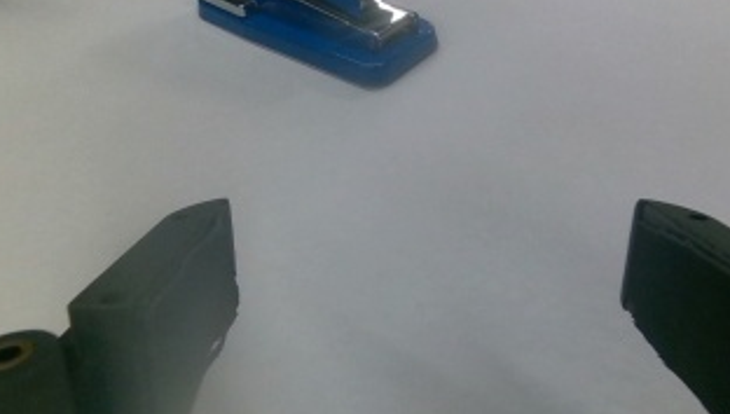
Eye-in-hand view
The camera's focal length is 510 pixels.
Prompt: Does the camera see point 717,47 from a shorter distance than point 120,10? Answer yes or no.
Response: yes

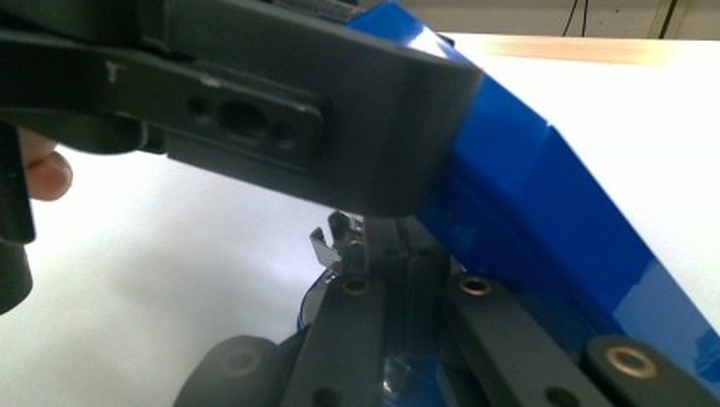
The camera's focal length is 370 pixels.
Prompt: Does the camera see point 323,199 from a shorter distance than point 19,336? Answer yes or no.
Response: yes

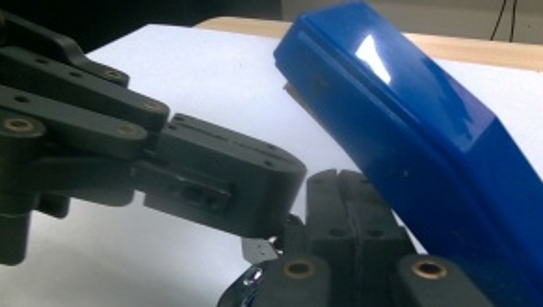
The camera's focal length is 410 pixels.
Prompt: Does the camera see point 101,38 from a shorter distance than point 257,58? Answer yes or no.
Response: no

